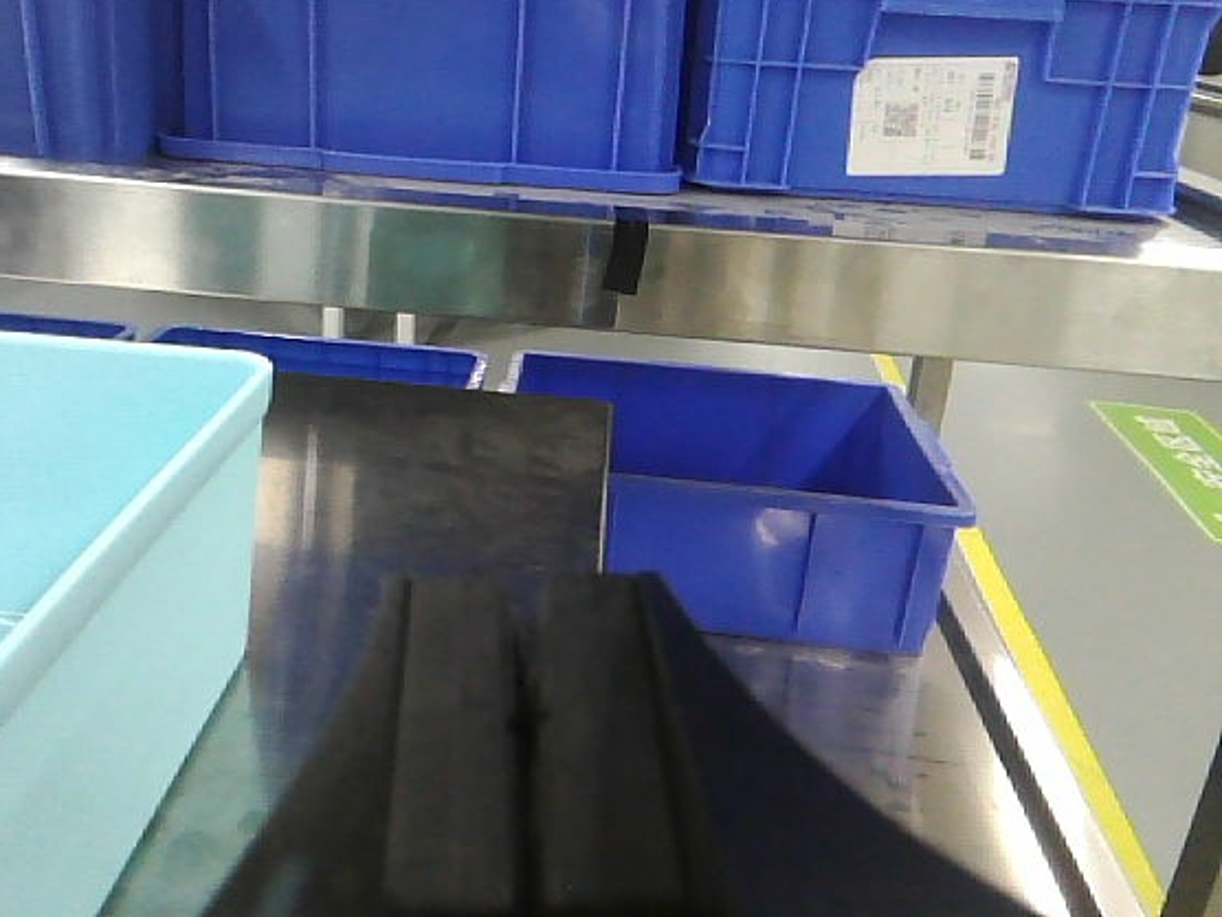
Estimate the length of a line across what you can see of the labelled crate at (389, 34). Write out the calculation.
Real span ≈ 32.5 cm
Edges: (188, 23), (677, 52)
Span in the image = √((677 - 188)² + (52 - 23)²) = 490 px
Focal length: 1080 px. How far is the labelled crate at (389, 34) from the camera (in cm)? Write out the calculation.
Distance from the camera = focal length × real span / span in the image = 1080 × 32.5 / 490 = 71.6 cm
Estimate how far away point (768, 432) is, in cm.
130.3
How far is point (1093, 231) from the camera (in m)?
0.674
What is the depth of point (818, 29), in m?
0.701
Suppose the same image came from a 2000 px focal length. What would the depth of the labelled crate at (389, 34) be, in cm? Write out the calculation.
Distance from the camera = focal length × real span / span in the image = 2000 × 32.5 / 490 = 132.7 cm
